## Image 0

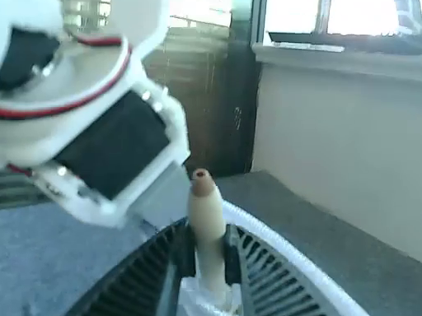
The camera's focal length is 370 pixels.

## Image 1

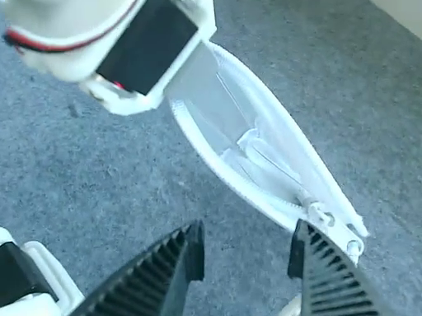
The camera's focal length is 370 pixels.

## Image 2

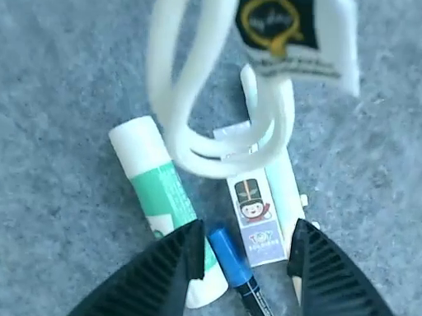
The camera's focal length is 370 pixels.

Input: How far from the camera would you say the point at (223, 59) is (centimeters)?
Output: The depth of the point at (223, 59) is 16.5 cm.
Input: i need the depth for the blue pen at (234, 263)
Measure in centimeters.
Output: Measured from the camera, the blue pen at (234, 263) is 15.5 cm away.
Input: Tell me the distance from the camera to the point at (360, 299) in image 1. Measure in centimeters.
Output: From where the picture was taken, the point at (360, 299) in image 1 is about 8.7 cm away.
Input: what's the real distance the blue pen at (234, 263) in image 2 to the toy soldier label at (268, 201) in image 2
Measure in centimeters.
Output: The segment joining the blue pen at (234, 263) in image 2 and the toy soldier label at (268, 201) in image 2 has a length of 3.0 cm.
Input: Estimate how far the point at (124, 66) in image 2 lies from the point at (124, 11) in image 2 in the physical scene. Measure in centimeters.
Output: Between the point at (124, 11) in image 2 and the point at (124, 66) in image 2, the distance is 2.4 cm.
